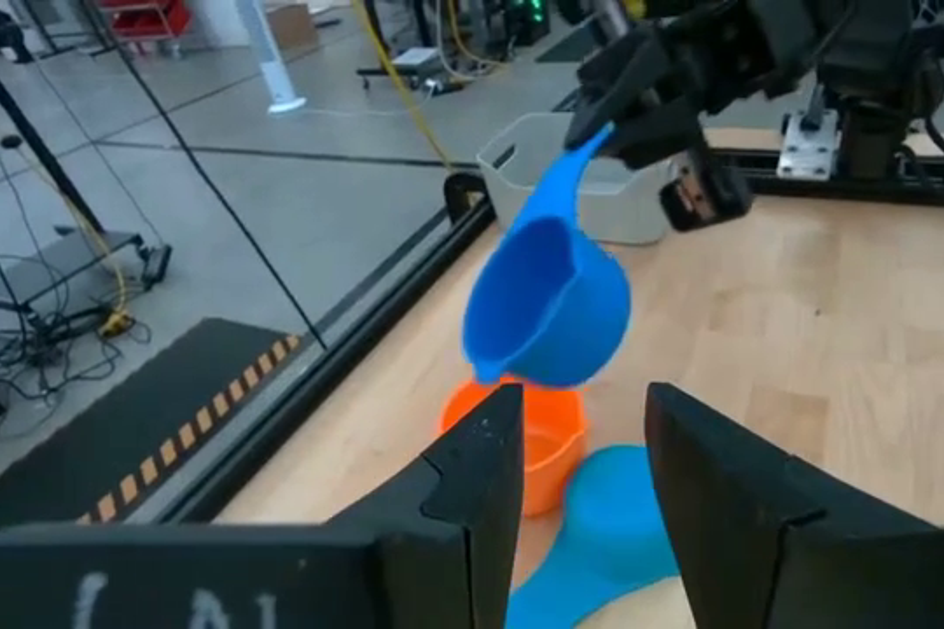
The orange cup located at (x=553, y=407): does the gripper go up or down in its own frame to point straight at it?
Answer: down
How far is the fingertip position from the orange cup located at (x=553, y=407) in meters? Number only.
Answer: 0.234
